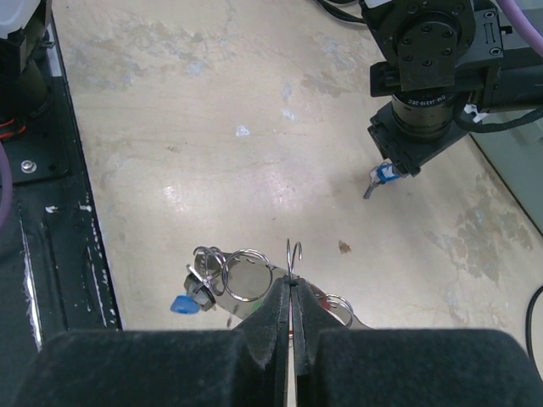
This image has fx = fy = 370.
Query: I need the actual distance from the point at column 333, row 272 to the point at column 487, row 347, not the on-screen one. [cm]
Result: That's roughly 38.9 centimetres.
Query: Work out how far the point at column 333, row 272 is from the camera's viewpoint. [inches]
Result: 16.4 inches.
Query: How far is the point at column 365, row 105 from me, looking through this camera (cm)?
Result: Depth: 52.5 centimetres.
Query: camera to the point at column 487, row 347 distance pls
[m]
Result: That's 0.036 metres.
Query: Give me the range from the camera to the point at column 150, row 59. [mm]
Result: The depth is 479 millimetres.
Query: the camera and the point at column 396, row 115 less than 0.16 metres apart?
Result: No.
